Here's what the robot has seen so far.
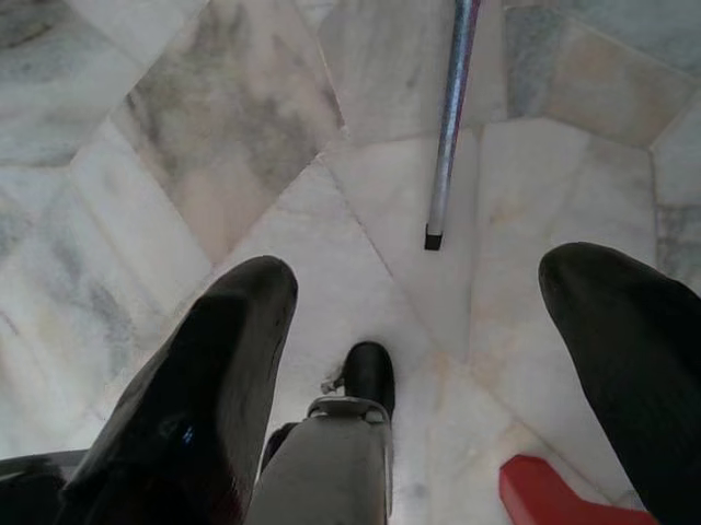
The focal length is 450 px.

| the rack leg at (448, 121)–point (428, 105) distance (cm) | 19 |
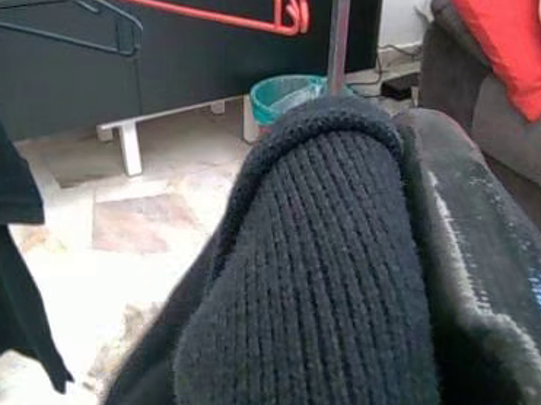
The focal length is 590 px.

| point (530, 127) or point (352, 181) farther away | point (530, 127) |
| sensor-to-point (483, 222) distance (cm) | 7 |
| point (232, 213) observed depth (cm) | 7 |
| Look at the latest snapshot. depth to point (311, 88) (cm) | 156 |
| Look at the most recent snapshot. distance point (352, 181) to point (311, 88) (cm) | 153 |
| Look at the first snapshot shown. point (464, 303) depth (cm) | 63 |
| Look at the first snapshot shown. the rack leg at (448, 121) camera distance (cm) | 48 |
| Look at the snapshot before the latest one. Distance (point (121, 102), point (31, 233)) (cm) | 26 |
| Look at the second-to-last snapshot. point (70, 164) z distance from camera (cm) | 72 |
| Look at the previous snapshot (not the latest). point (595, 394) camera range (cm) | 8 |
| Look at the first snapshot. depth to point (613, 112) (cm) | 62 |
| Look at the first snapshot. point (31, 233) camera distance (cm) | 73 |
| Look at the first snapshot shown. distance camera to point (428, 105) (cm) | 65 |
